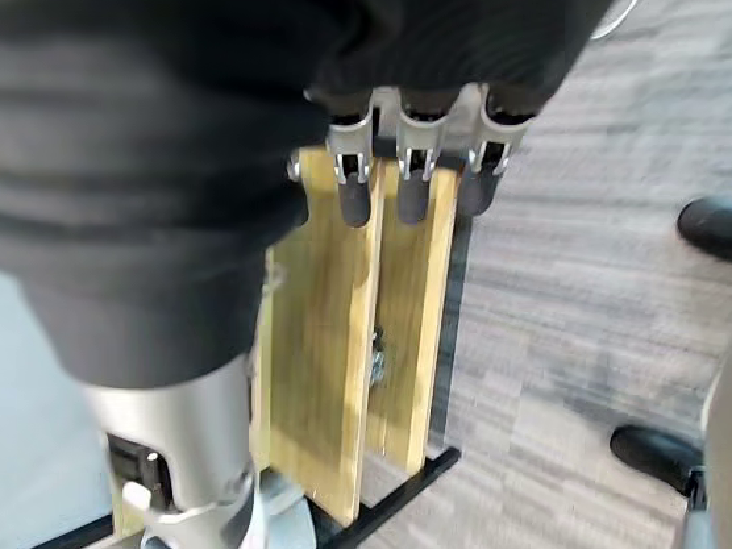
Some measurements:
How far does the camera sit from the spot at (649, 263)?
Looks like 597 millimetres.
Could you check which is nearer to the camera, the spot at (182, 1) or the spot at (666, 233)?
The spot at (182, 1) is in front.
Tell me whether the spot at (718, 48) is closer to the camera than the spot at (603, 362).
Yes.
Depth estimate for the spot at (581, 127), please.
640 millimetres or so.
How far is the spot at (603, 362) located from the spot at (581, 127)?
Close to 349 millimetres.
Quick sanity check: the spot at (325, 479) more than 1000 millimetres out from the camera?
No.
What is the true 3D distance from the spot at (182, 1) to the spot at (666, 233)?
That's roughly 686 millimetres.
